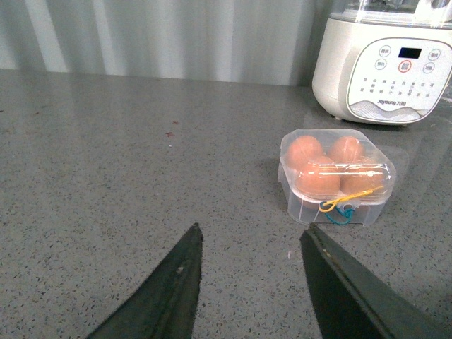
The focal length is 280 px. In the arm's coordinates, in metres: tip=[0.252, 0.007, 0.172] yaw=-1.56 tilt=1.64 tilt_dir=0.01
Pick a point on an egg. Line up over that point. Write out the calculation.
Egg: pixel (305, 147)
Spot straight below the gripper: below the image
Offset right in the image ≈ 0.074 m
Offset up in the image ≈ 0.188 m
Image right, in the arm's axes = (cos(yaw), sin(yaw)) = (cos(-1.56), sin(-1.56)) = (0.011, -1.000)
Image up, in the arm's axes = (-sin(yaw), cos(yaw)) = (1.000, 0.011)
Move = offset right × image right + offset up × image up = 0.074 × (0.011, -1.000) + 0.188 × (1.000, 0.011) = (0.189, -0.072) m
Target = tip + move = (0.252, 0.007) + (0.189, -0.072) = (0.441, -0.065) m
Distance to move = √(0.189² + (-0.072)²) = 0.202 m
Lined up before the move (within 0.02 m)? 0.202 ≥ 0.02, so no
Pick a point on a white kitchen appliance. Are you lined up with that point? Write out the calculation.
White kitchen appliance: pixel (383, 68)
Spot straight below the gripper: below the image
Offset right in the image ≈ 0.238 m
Offset up in the image ≈ 0.377 m
Image right, in the arm's axes = (cos(yaw), sin(yaw)) = (cos(-1.56), sin(-1.56)) = (0.011, -1.000)
Image up, in the arm's axes = (-sin(yaw), cos(yaw)) = (1.000, 0.011)
Move = offset right × image right + offset up × image up = 0.238 × (0.011, -1.000) + 0.377 × (1.000, 0.011) = (0.380, -0.234) m
Target = tip + move = (0.252, 0.007) + (0.380, -0.234) = (0.632, -0.227) m
Distance to move = √(0.380² + (-0.234)²) = 0.446 m
Lined up (within 0.02 m)? 0.446 ≥ 0.02, so no
